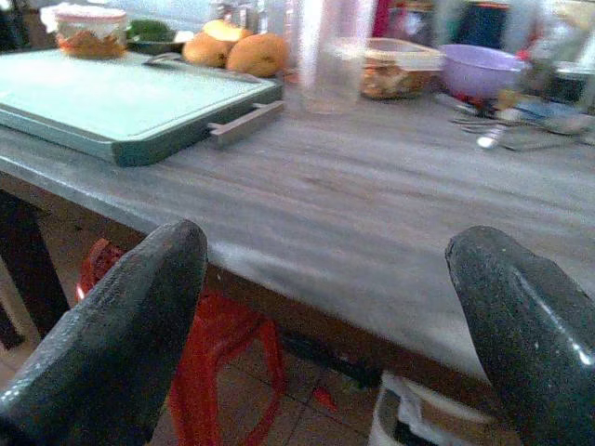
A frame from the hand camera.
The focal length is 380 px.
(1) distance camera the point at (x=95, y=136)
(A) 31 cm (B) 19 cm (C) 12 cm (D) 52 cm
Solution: (A)
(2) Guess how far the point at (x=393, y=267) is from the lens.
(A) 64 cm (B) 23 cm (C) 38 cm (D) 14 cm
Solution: (B)
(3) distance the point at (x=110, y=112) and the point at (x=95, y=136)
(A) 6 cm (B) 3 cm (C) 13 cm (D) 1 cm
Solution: (A)
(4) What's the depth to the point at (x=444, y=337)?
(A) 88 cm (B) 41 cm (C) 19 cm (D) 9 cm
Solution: (C)
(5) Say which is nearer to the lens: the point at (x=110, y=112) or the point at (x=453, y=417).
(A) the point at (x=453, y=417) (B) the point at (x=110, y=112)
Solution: (B)
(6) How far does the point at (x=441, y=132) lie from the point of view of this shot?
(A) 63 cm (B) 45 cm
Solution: (B)
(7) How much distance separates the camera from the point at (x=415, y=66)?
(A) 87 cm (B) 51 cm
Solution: (B)
